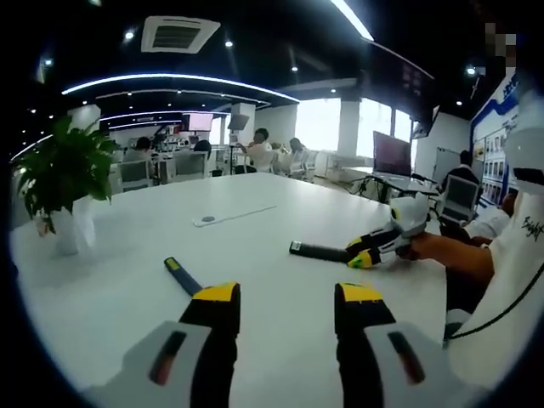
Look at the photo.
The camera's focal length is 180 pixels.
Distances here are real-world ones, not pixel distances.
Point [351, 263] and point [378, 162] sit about 70.5cm from each other.
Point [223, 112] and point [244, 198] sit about 657.0cm from each other.
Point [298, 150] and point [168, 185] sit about 342.0cm from each other.
